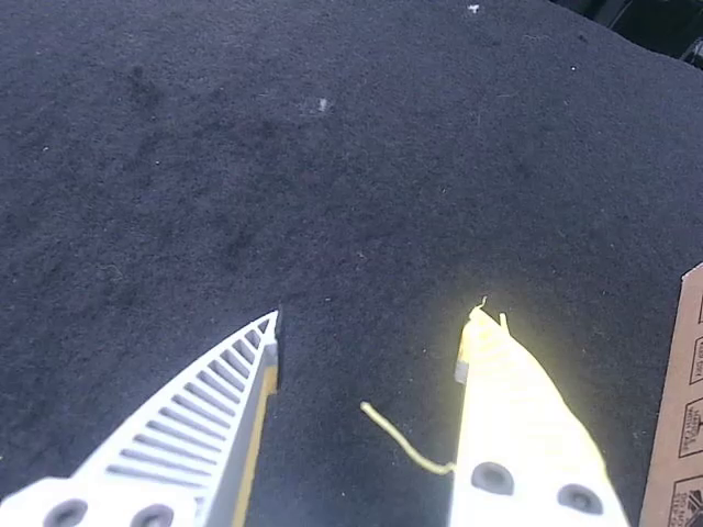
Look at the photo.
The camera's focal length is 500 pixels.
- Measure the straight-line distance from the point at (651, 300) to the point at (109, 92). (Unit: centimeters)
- 26.5 cm
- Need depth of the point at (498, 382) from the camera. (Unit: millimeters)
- 106 mm
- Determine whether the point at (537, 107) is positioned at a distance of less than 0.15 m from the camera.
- No
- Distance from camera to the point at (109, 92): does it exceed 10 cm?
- Yes
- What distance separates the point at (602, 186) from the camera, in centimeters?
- 26.1 cm
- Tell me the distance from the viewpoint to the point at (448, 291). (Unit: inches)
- 8.2 in
